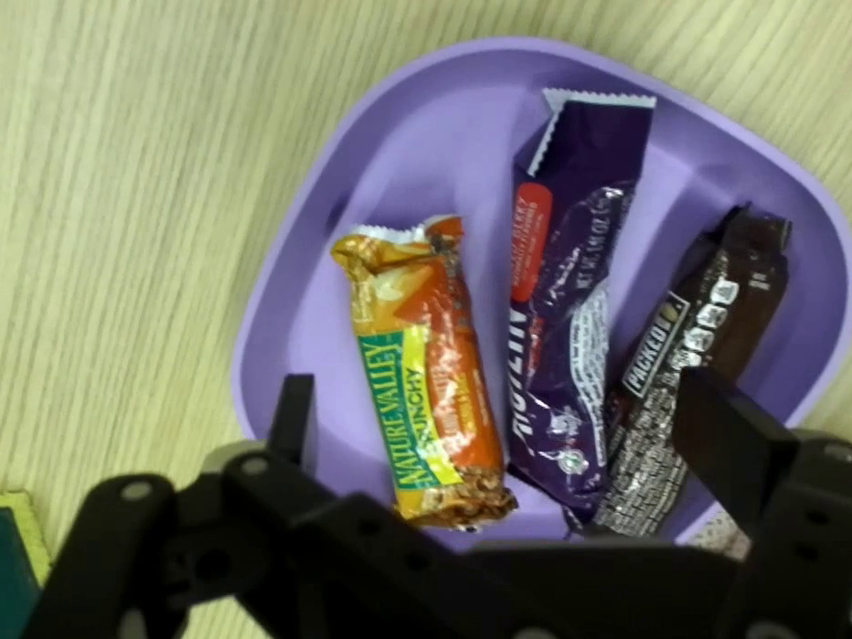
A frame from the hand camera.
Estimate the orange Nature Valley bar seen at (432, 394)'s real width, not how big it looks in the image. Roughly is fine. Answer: roughly 4 centimetres
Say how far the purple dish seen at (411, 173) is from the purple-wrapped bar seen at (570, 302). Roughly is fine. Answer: roughly 7 centimetres
